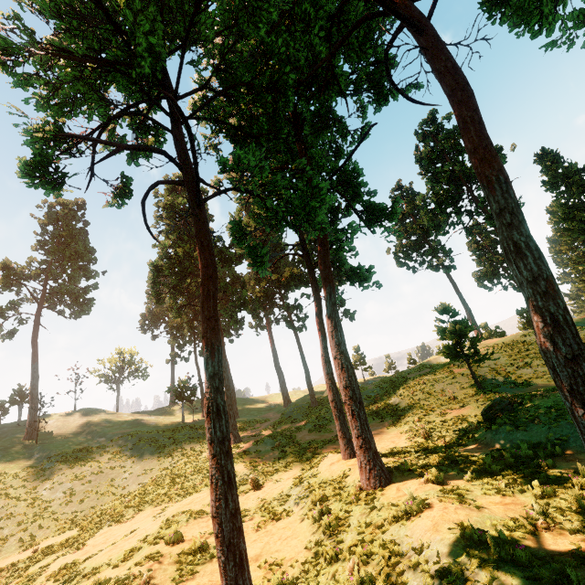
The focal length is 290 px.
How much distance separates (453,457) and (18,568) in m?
23.2

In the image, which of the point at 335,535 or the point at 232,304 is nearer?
the point at 335,535

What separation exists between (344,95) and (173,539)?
1890 cm

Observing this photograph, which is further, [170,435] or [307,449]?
[170,435]

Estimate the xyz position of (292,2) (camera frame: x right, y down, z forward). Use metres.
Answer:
(-0.02, -9.92, 10.00)

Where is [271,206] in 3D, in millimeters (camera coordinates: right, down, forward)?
(-541, -2273, 7695)

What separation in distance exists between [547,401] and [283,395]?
107 ft

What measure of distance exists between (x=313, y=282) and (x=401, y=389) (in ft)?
50.2

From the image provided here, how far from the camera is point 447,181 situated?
35.9 metres

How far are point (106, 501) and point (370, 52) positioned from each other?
32958mm

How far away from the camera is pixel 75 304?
4516 centimetres

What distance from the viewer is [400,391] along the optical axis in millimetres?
25734

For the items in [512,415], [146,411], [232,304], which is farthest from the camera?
[146,411]

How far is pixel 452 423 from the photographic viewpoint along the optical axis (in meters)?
15.7

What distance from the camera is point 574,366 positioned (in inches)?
231

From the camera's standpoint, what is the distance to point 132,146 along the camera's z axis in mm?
7168

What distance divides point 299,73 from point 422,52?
4.29 meters

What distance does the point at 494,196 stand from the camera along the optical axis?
7160 mm

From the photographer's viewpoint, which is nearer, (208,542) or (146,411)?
(208,542)

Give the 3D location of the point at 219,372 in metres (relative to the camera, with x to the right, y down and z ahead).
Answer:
(-1.78, 1.96, 7.17)

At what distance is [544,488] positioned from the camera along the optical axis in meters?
7.79

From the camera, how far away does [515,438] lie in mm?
11758

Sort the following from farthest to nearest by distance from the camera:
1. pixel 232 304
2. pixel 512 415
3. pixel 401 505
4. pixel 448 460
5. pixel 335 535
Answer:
1. pixel 232 304
2. pixel 512 415
3. pixel 448 460
4. pixel 335 535
5. pixel 401 505
